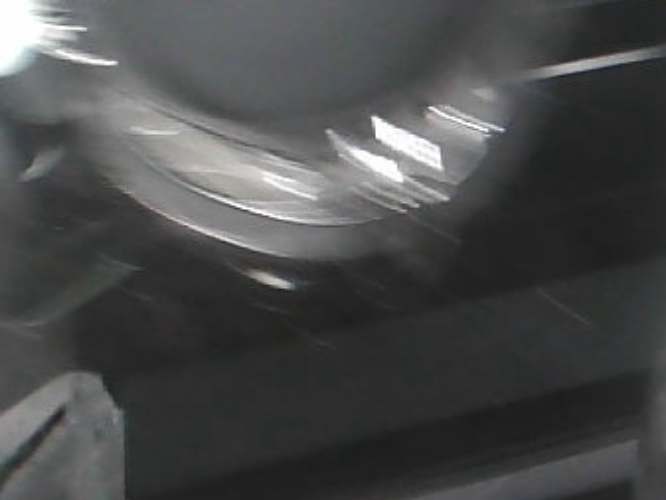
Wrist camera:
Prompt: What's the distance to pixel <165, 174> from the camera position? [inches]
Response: ~14.4 inches

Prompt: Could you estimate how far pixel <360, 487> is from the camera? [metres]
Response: ~0.333 metres

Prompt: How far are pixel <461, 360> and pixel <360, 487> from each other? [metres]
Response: ~0.058 metres

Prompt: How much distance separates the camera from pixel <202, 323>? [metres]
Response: ~0.356 metres

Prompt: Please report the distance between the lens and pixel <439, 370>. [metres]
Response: ~0.349 metres

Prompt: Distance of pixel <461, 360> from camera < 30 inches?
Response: yep

